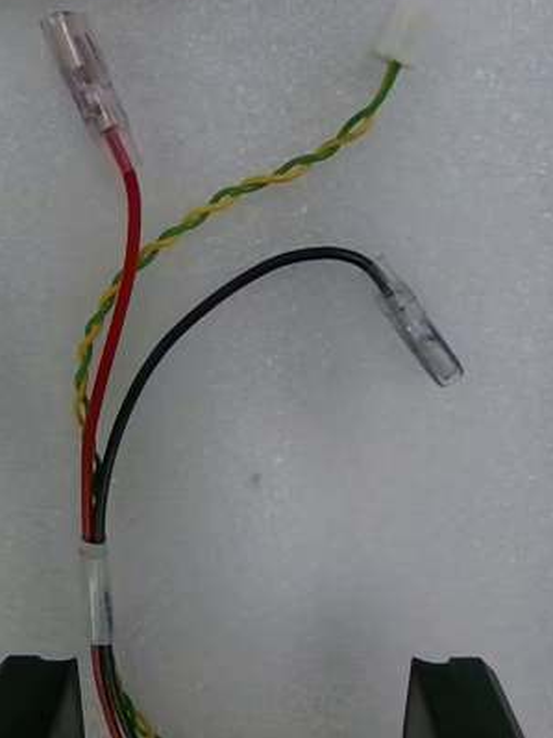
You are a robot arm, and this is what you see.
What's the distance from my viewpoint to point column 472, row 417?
roughly 12.8 cm
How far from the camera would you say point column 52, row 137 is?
roughly 10.8 cm
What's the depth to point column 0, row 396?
roughly 12.3 cm
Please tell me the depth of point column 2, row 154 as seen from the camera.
roughly 10.8 cm
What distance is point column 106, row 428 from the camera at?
roughly 12.6 cm
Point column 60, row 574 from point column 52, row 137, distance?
roughly 7.9 cm
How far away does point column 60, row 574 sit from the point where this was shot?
roughly 13.6 cm
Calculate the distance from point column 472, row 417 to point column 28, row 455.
roughly 7.7 cm
